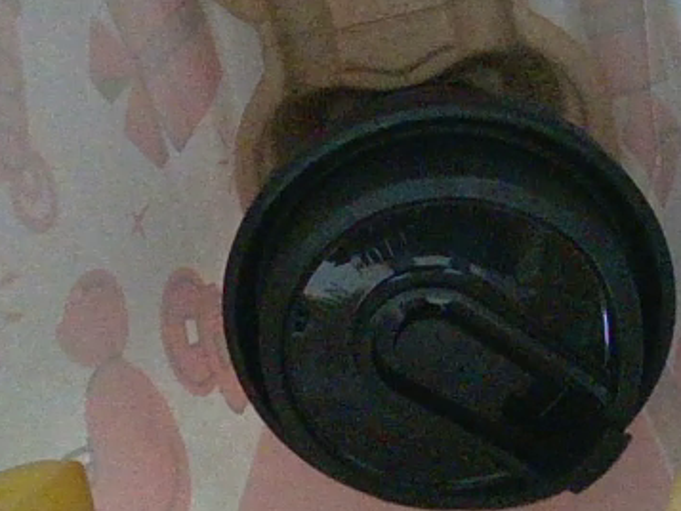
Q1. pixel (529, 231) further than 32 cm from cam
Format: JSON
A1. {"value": false}

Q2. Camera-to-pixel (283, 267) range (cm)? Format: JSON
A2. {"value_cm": 13.7}

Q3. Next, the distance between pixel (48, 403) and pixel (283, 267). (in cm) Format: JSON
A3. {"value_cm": 4.9}

